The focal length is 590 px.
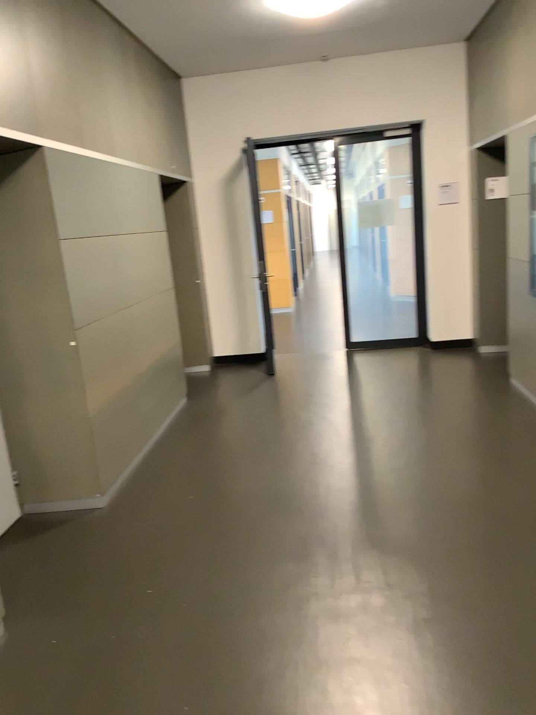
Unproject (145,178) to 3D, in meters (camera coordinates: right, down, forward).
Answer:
(-0.99, -1.40, 4.86)

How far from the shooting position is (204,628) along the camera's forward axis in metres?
2.39

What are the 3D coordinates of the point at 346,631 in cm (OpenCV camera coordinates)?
(31, 109, 230)

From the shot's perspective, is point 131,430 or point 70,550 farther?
point 131,430

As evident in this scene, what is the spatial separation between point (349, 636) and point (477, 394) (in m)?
3.17

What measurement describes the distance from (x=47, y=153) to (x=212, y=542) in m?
2.23

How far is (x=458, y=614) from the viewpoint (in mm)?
2324

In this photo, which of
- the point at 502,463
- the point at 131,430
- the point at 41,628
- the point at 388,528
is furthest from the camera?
the point at 131,430

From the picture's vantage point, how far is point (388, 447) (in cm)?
404

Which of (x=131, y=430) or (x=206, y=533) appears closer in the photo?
(x=206, y=533)

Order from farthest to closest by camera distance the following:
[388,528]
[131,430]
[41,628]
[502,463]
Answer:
[131,430], [502,463], [388,528], [41,628]

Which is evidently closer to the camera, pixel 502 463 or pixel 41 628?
pixel 41 628

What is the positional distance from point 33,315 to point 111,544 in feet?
4.36

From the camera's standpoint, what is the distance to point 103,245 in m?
3.97

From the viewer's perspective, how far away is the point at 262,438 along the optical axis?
14.5 feet

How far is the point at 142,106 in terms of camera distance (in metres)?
4.97

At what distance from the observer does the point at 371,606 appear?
2428 mm

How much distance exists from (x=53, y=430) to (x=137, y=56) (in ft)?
10.8

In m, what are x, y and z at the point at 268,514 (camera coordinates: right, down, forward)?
(0.01, 0.90, 3.27)

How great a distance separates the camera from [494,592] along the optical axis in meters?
2.44

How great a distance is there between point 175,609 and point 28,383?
5.32ft

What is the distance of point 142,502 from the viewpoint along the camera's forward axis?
3.57 metres

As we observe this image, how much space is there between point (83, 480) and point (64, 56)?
2520 millimetres
